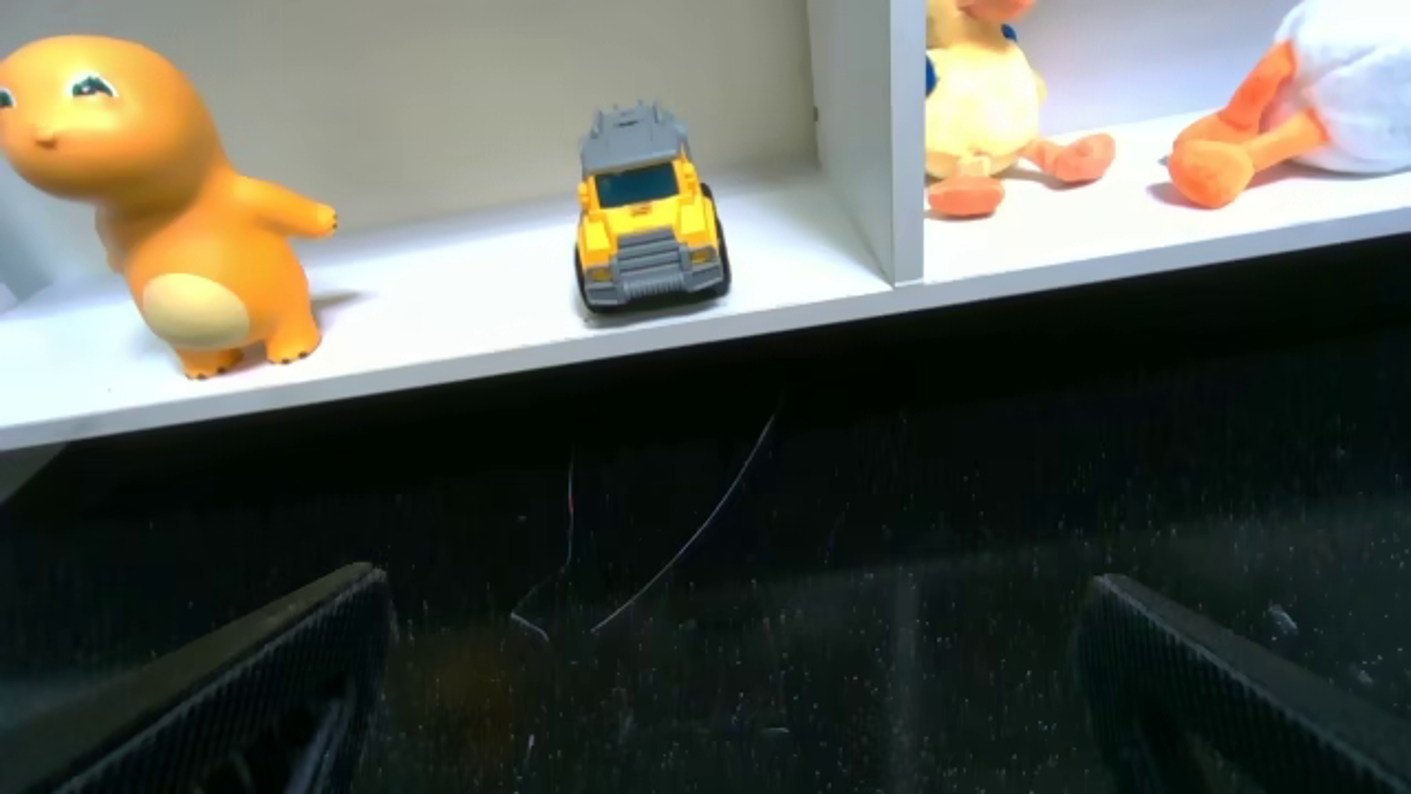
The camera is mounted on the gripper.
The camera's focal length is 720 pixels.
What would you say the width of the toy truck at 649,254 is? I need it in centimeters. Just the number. 5.3
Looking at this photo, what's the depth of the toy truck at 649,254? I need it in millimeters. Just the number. 285
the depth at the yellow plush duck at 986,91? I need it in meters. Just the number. 0.324
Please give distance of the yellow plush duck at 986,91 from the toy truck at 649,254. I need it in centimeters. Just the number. 17.7
